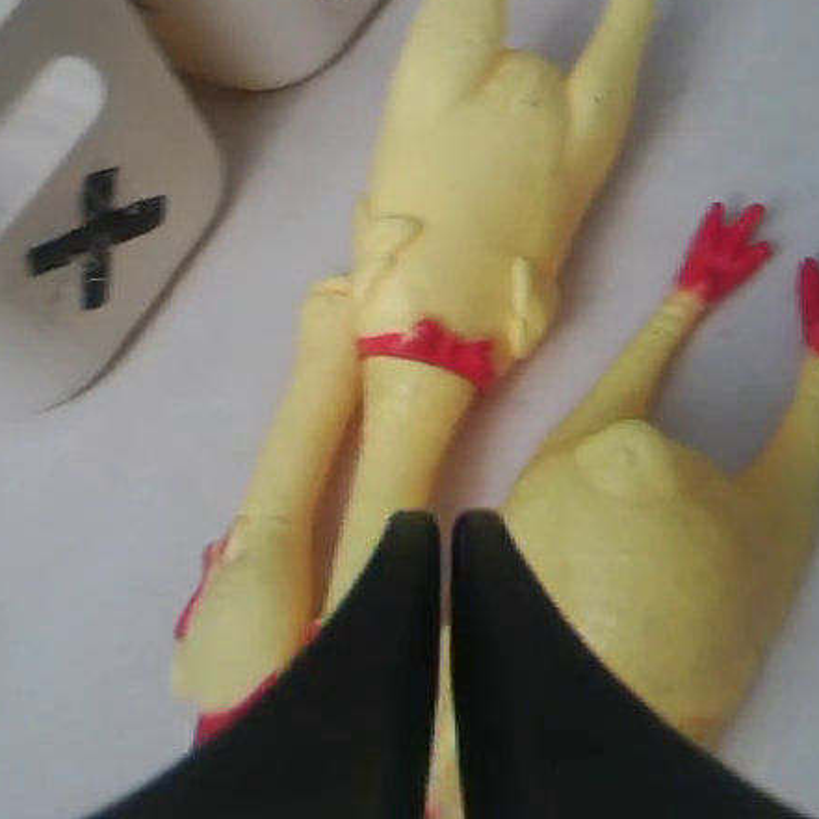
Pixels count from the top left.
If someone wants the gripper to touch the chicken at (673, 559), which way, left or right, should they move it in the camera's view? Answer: right
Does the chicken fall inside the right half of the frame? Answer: yes
